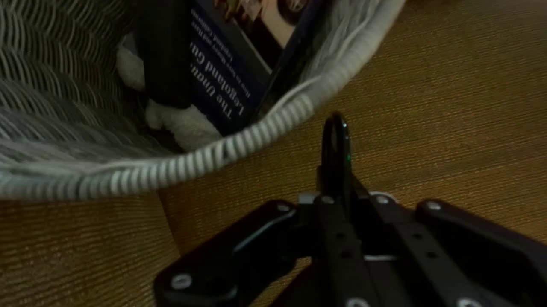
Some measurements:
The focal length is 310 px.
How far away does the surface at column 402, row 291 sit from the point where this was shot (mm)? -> About 83 millimeters from the camera.
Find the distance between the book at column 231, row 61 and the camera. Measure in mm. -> It's 272 millimeters away.
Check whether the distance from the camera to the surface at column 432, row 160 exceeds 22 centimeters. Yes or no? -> yes
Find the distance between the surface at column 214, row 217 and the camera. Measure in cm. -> Its depth is about 35.4 centimeters.
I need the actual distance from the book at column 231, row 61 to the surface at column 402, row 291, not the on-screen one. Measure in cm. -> I get 23.4 centimeters.
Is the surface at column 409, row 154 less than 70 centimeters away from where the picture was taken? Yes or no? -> yes
